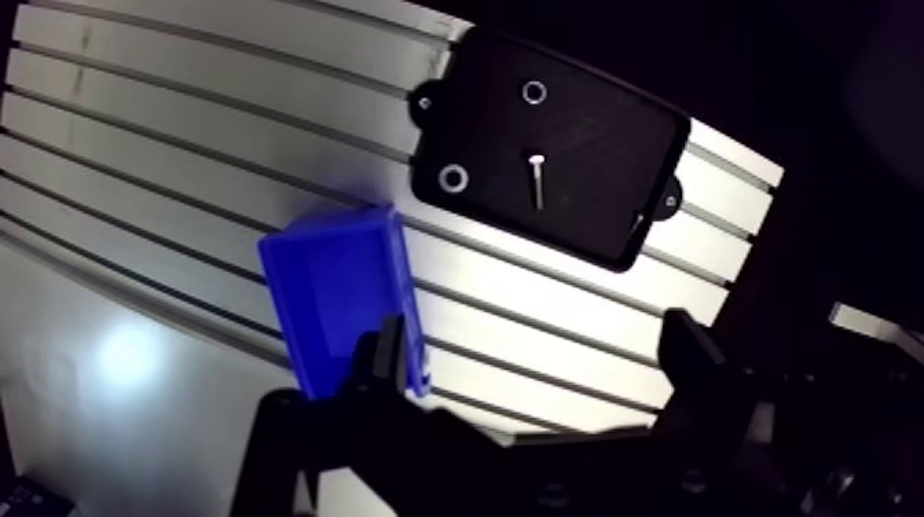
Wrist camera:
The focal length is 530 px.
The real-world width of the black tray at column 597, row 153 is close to 15.1 centimeters.
